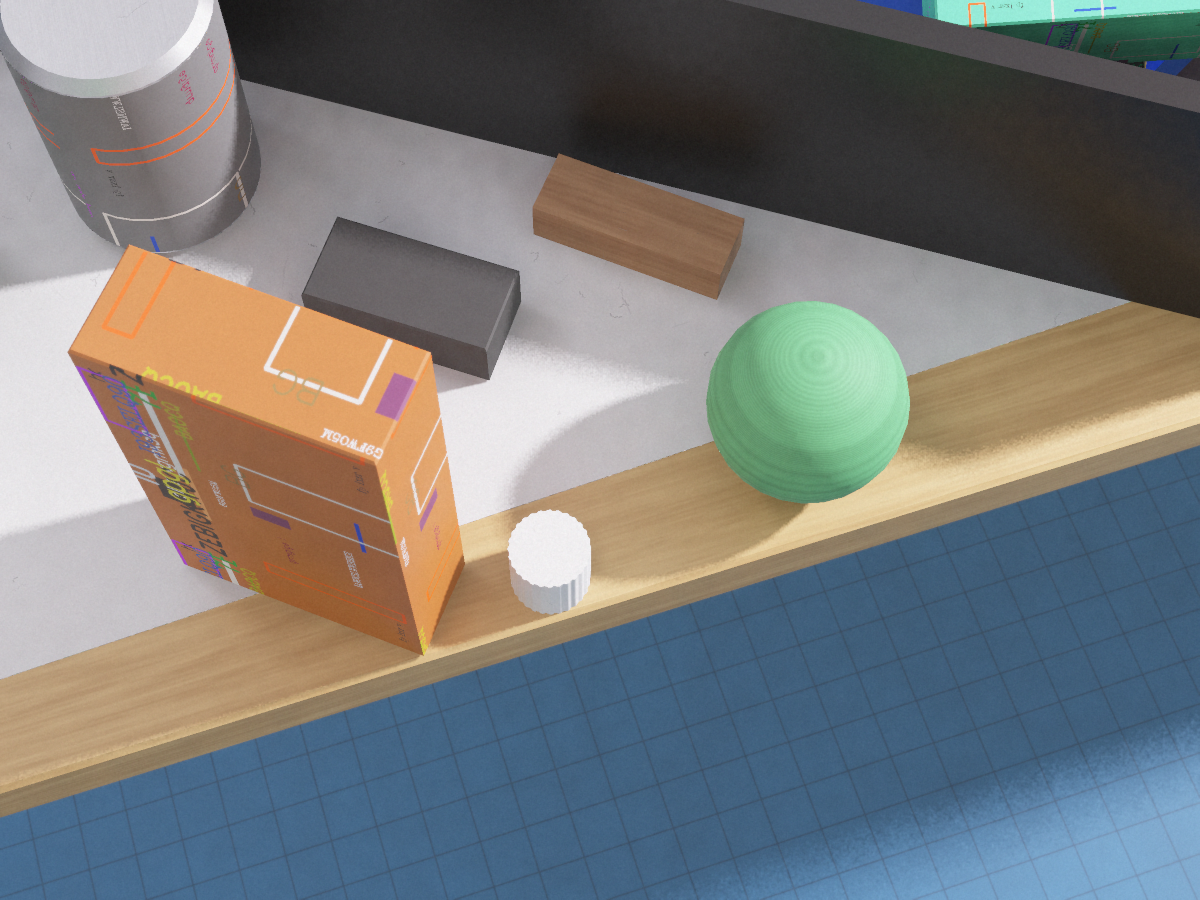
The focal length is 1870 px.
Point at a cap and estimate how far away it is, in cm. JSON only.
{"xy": [549, 561], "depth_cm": 63.1}
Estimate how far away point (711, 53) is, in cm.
64.0
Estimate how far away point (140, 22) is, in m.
0.619
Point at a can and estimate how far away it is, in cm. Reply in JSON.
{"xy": [137, 114], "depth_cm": 62.5}
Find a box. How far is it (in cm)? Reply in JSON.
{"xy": [416, 295], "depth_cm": 67.5}
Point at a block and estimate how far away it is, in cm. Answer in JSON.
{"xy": [637, 226], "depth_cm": 69.4}
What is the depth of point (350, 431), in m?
0.498
